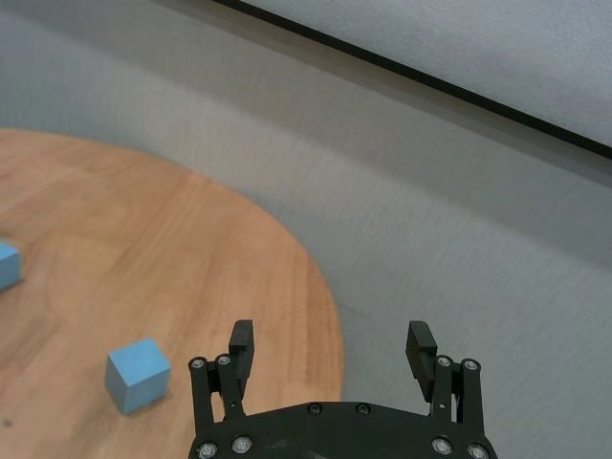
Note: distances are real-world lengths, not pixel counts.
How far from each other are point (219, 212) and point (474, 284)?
14.91 inches

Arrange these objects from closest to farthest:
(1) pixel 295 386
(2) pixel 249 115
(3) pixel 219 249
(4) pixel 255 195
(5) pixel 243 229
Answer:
(1) pixel 295 386 < (3) pixel 219 249 < (5) pixel 243 229 < (2) pixel 249 115 < (4) pixel 255 195

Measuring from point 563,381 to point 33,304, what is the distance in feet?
2.255

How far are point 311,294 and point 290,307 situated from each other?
0.039 metres

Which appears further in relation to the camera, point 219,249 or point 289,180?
point 289,180

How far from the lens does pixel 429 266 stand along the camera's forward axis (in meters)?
0.554

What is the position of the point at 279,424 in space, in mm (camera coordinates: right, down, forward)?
(-7, 54, 104)

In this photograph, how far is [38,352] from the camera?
26.1 cm

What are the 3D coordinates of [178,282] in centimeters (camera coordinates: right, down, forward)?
(-12.5, 5.0, 36.8)

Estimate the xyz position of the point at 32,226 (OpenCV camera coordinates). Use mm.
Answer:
(-269, -5, 367)

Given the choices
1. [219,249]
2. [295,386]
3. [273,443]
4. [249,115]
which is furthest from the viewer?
[249,115]

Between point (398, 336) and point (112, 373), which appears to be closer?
point (112, 373)

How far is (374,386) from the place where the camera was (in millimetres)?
666

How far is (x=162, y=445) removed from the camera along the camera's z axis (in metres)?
0.236

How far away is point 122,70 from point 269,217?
1.030 ft

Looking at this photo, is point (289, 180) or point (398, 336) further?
point (398, 336)

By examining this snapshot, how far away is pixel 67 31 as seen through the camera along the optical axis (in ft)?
1.834

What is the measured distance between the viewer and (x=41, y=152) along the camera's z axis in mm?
489

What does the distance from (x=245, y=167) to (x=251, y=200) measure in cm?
5.1

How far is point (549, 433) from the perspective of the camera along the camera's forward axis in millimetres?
613

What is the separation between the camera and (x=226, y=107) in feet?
1.779

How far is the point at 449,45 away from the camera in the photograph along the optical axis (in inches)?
16.77

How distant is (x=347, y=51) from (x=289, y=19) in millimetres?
79
